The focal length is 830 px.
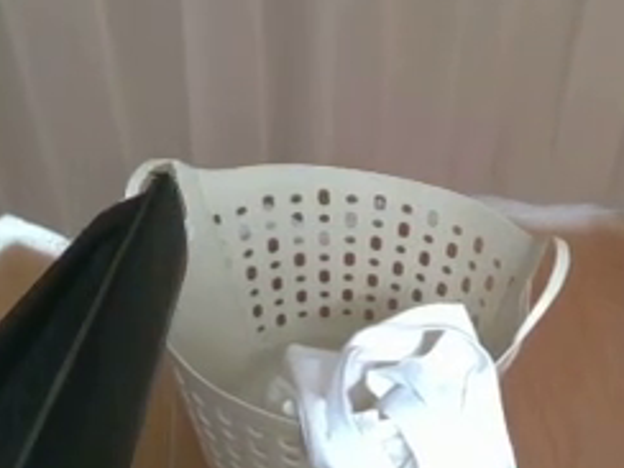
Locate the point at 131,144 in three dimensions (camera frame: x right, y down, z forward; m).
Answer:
(-0.279, -0.139, 1.357)

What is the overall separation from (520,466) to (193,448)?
17.57 inches

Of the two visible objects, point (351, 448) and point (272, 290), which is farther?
point (272, 290)

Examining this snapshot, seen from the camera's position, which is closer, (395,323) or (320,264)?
(395,323)

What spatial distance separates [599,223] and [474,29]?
0.491 meters

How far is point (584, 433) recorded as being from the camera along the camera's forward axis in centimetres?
113.7

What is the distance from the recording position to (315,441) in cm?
73.4

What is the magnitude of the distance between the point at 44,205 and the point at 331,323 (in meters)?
0.528

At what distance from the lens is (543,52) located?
1255 millimetres

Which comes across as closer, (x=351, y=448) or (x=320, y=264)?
(x=351, y=448)

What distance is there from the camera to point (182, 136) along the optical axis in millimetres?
1343

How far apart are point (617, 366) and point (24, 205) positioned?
38.95 inches

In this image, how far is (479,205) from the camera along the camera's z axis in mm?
999

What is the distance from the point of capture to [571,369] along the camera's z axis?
122.4 centimetres

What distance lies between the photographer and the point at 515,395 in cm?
118.6

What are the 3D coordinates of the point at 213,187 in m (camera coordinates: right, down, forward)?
(-0.115, -0.054, 1.028)

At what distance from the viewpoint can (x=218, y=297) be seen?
42.97 inches

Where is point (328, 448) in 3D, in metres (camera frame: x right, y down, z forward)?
(0.016, 0.191, 0.730)

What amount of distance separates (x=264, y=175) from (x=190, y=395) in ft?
0.993

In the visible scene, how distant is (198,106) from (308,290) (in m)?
0.346

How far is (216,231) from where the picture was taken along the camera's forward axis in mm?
1064
